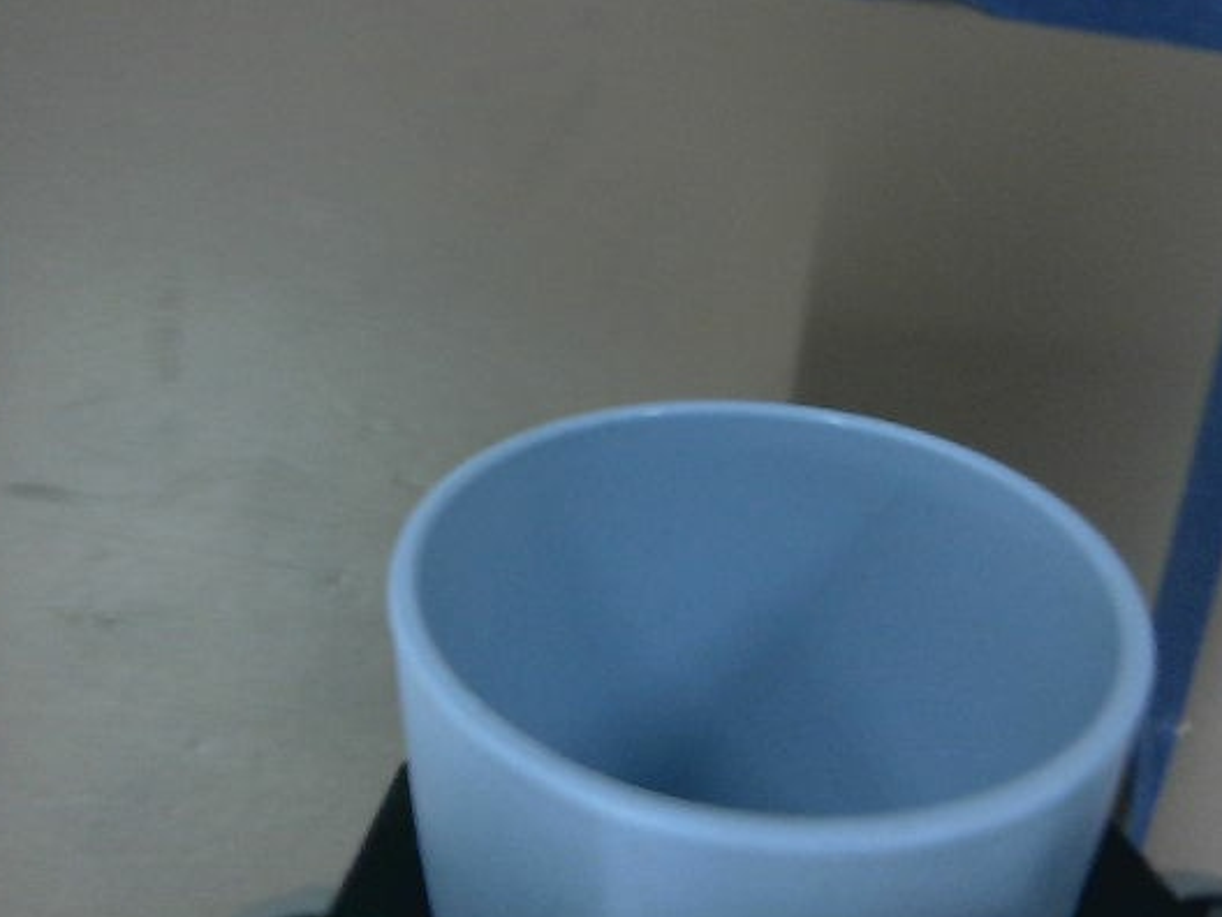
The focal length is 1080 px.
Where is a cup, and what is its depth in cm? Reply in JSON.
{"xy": [769, 681], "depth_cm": 15.3}
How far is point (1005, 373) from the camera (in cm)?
19.7
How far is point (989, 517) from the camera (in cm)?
14.0
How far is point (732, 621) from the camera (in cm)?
15.2
